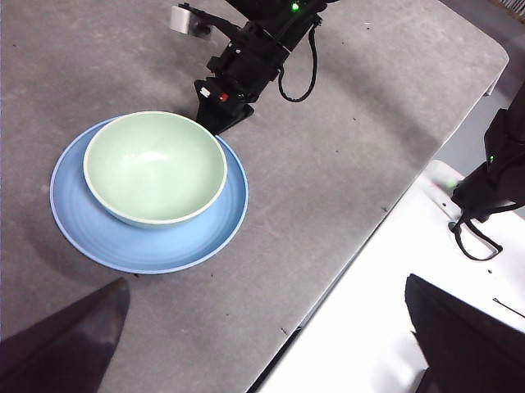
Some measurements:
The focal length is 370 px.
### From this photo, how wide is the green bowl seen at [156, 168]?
Approx. 141 millimeters

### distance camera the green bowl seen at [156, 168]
Approx. 427 millimeters

